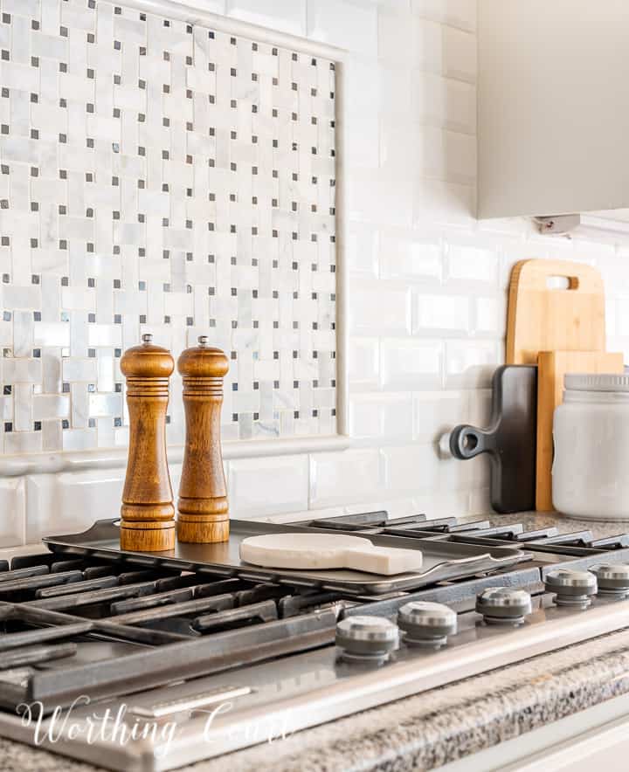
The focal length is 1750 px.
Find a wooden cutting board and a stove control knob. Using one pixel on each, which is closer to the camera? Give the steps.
Wooden cutting board: pixel (554, 309), depth ≈ 251.5 cm
Stove control knob: pixel (367, 637), depth ≈ 138.6 cm
Depths: 138.6 < 251.5
Closer: stove control knob
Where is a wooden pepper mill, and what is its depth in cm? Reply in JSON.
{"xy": [147, 451], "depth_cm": 175.9}
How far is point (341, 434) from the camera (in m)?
2.193
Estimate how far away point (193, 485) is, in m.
1.813
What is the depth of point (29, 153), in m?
1.835
